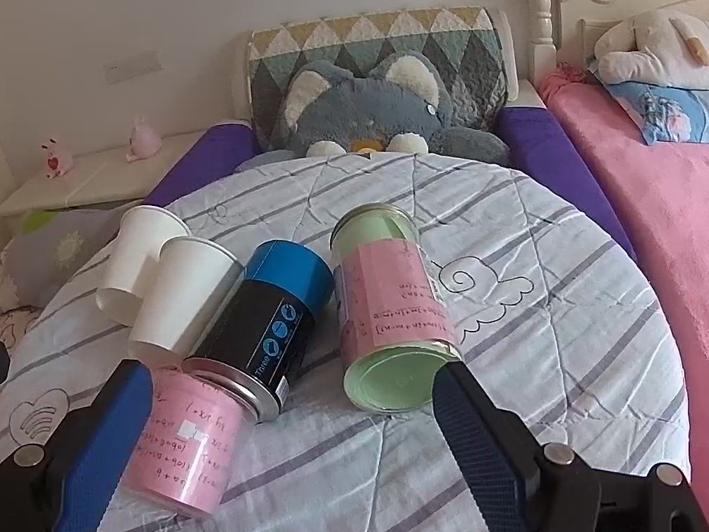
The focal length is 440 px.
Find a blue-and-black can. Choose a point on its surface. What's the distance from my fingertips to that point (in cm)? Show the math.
Where the fingertips would meet: pixel (293, 374), depth ≈ 12.9 cm
Blue-and-black can: pixel (257, 339), depth ≈ 23.9 cm
Forward = object depth - fingertip depth = 23.9 - 12.9 = 11.0 cm
Right of the fingertips ≈ -1.9 cm
Down from the fingertips ≈ 1.0 cm
Straight-line distance = sqrt(forward^2 + right^2 + down^2) = sqrt(11.0^2 + (-1.9)^2 + 1.0^2) = 11.2 cm
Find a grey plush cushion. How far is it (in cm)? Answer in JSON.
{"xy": [53, 243], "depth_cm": 113.2}
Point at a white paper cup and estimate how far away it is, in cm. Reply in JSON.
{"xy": [147, 227], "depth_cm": 35.5}
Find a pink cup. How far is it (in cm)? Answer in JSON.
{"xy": [186, 450], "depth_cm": 19.3}
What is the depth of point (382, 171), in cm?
46.4
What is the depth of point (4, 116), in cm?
161.5
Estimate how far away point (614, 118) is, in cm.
75.2
